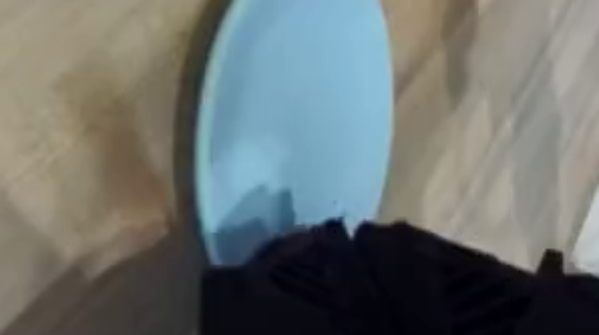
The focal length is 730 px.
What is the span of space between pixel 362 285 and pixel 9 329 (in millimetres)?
78

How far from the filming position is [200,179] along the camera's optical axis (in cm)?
17.7

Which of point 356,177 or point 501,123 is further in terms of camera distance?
point 501,123

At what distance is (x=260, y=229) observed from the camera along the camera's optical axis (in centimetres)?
21.0

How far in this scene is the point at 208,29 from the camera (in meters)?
0.19

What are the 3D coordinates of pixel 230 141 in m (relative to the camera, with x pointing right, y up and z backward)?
(-0.018, 0.007, -0.191)

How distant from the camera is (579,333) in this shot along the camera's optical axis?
158mm

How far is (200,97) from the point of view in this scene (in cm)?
17.7

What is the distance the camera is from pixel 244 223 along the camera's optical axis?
20.2 cm

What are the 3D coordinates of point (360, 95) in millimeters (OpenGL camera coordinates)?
(20, 24, -255)

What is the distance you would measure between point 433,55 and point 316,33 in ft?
0.38

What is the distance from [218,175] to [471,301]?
67 millimetres

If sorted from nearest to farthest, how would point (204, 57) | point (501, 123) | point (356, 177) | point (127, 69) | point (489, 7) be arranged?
1. point (127, 69)
2. point (204, 57)
3. point (356, 177)
4. point (489, 7)
5. point (501, 123)

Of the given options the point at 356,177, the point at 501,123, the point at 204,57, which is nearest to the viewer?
the point at 204,57

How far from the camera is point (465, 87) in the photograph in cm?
37.0

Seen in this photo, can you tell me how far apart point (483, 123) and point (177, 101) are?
0.838 feet

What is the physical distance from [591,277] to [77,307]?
0.379 feet

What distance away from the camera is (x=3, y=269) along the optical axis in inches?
5.41

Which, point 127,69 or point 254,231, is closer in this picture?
point 127,69

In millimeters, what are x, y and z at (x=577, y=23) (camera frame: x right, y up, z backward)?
(197, 104, -570)

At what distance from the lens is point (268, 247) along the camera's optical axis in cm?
18.1

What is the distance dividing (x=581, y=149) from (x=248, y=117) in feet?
1.67

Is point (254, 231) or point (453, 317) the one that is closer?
point (453, 317)
